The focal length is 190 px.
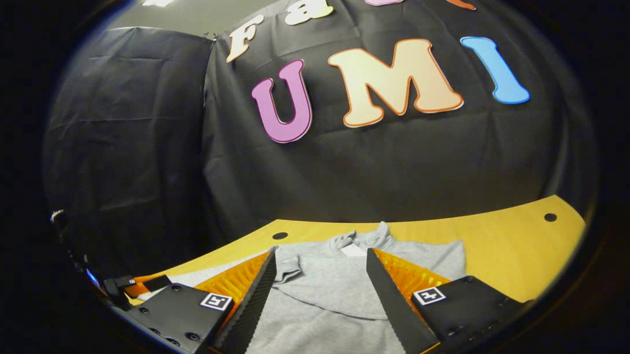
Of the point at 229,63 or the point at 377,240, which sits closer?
the point at 377,240

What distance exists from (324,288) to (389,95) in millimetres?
566

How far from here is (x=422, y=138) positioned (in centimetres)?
44.4

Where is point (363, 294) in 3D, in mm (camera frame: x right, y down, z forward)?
(81, 230, 252)

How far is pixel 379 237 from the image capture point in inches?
16.68

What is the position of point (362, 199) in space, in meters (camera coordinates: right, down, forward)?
(0.151, 0.080, 0.577)

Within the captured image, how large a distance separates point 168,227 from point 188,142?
1.683 feet

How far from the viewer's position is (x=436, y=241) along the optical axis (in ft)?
1.195

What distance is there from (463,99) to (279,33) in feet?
2.571

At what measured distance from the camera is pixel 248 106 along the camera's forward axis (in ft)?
2.378

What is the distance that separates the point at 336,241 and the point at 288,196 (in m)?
0.313

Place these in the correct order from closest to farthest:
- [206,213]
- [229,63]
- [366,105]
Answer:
[366,105], [229,63], [206,213]

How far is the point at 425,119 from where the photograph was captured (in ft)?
1.406

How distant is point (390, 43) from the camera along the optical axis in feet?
1.350

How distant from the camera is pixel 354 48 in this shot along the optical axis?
1.540 ft

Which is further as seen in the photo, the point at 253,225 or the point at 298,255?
the point at 253,225

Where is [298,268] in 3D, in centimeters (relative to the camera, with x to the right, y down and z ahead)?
(-3.9, 23.2, 36.9)

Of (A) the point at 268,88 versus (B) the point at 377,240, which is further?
(A) the point at 268,88

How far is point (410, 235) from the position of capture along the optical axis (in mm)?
437

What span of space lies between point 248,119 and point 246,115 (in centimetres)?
2.6

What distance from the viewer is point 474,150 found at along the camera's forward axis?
1.217ft

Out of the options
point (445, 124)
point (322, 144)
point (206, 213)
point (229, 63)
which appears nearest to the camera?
point (445, 124)

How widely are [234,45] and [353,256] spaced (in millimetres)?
1161
